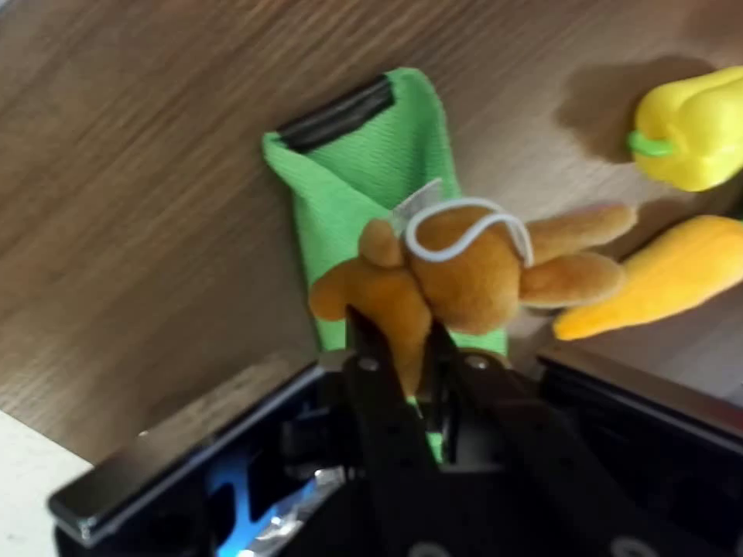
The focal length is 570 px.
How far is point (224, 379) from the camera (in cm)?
29.3
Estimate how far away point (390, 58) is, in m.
0.24
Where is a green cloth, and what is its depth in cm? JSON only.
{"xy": [409, 139], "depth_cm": 24.7}
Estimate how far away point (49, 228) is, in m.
0.24
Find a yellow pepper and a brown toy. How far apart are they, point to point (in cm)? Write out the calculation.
Yellow pepper: at (707, 128), depth ~ 24.3 cm
Brown toy: at (463, 287), depth ~ 15.0 cm
Difference across the image ~ 14.6 cm
Depth difference = 24.3 - 15.0 = 9.3 cm
Distance = sqrt(difference across the image**2 + depth difference**2) = sqrt(14.6**2 + 9.3**2) = 17.3 cm
